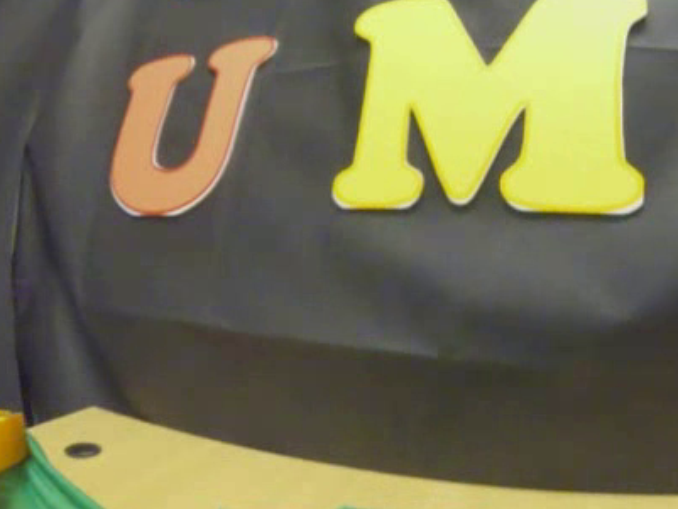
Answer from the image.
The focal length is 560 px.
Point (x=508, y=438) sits 21.4 inches from the camera.
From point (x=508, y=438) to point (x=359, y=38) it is 23.0 inches.
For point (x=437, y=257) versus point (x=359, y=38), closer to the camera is point (x=437, y=257).
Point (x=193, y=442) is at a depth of 28.1 inches.
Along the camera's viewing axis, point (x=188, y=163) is 29.5 inches out.
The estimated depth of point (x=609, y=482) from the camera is 19.8 inches.
